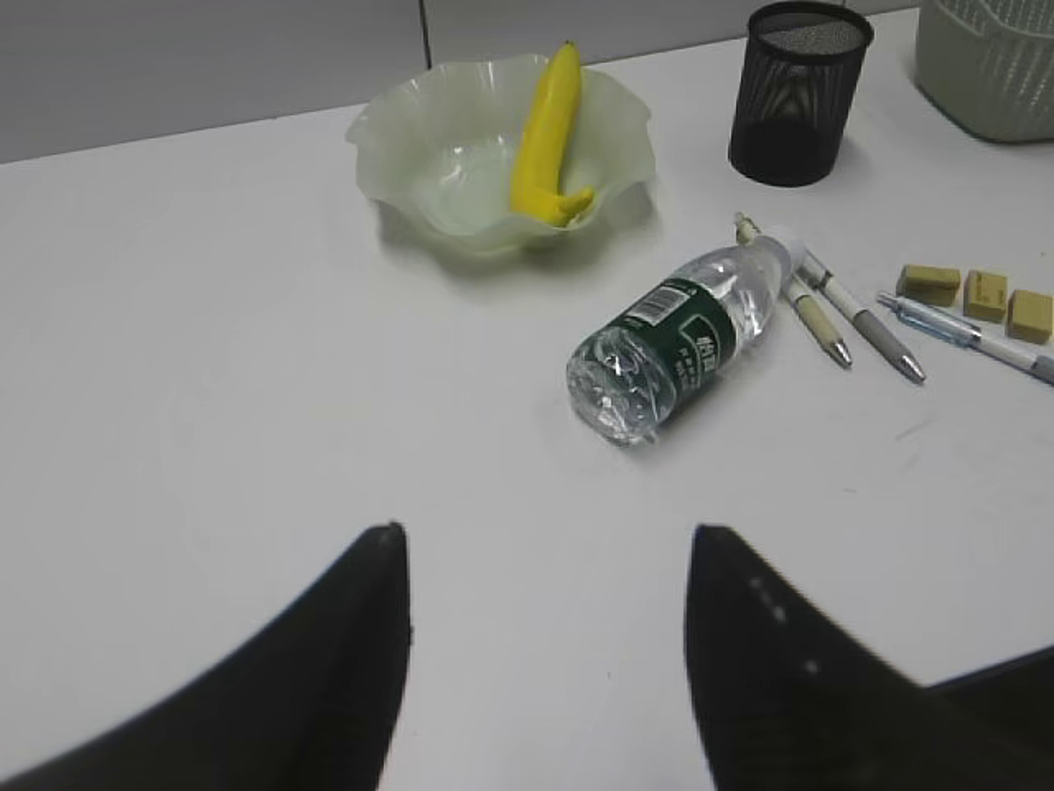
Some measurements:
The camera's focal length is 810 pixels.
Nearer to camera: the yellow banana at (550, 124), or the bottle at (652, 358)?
The bottle.

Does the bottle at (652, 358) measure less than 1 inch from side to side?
No.

